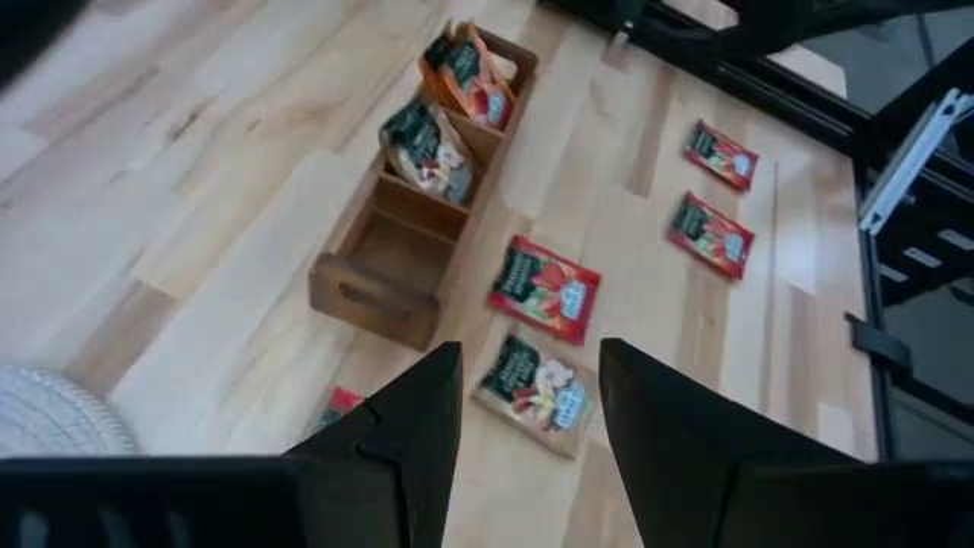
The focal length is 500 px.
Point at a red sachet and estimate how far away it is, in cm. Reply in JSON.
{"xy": [545, 288], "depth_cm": 36.1}
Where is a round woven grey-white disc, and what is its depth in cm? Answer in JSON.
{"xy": [58, 423], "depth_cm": 24.0}
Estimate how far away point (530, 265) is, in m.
0.368
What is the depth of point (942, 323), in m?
0.519
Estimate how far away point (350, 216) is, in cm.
29.4
